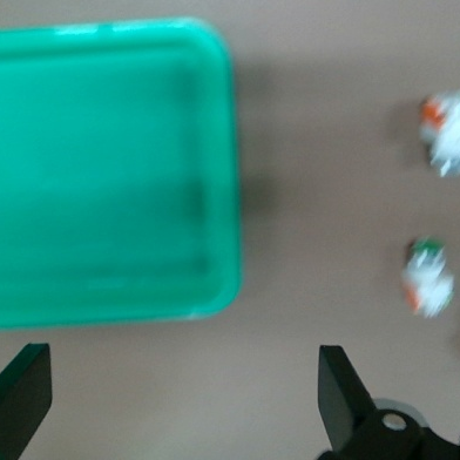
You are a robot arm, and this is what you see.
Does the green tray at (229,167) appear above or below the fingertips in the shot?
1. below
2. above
2. above
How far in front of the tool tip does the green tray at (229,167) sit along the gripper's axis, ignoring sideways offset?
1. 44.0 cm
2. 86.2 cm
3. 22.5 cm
3. 22.5 cm
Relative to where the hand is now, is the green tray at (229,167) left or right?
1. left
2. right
2. right
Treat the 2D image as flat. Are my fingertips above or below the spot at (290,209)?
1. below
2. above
1. below
